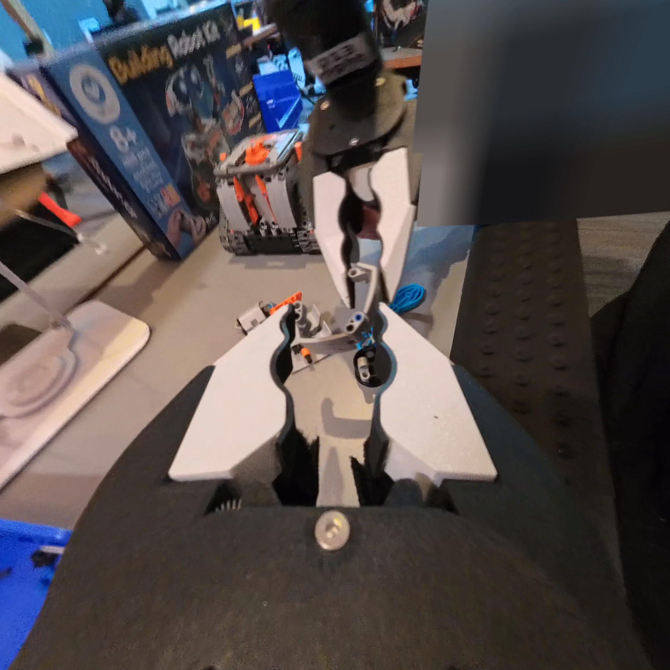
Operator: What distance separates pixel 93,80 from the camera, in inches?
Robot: 11.4 inches
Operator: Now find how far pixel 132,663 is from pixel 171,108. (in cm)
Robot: 50.8 centimetres
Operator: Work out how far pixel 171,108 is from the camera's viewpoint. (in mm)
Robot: 366 millimetres
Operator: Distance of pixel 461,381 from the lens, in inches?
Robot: 3.4 inches
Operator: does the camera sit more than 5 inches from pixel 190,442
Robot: No
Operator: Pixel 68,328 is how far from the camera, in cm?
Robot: 37.0 centimetres
